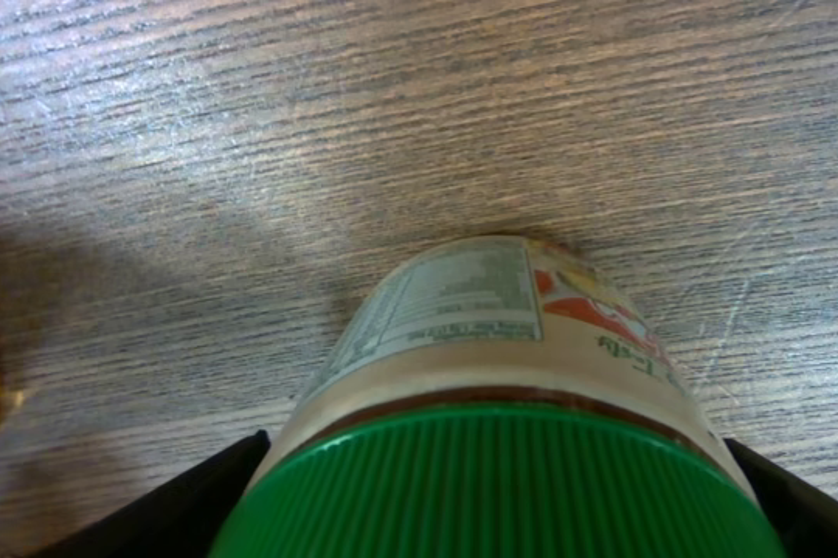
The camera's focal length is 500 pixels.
Toward the label at x=458, y=296, the green-lidded jar at x=497, y=434 must move in the image in this vertical direction: up.
Pushing the green-lidded jar at x=497, y=434 to the label at x=458, y=296 moves it, in depth from the camera, farther
